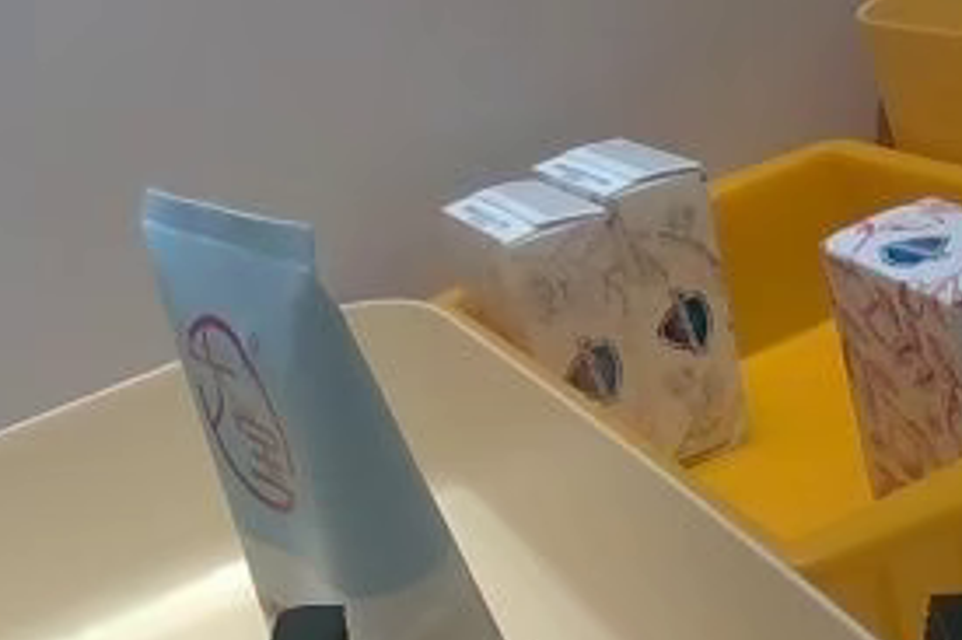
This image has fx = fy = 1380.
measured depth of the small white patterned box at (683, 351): 45.2cm
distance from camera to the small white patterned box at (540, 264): 42.0cm
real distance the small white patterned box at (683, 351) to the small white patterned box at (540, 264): 6.2cm
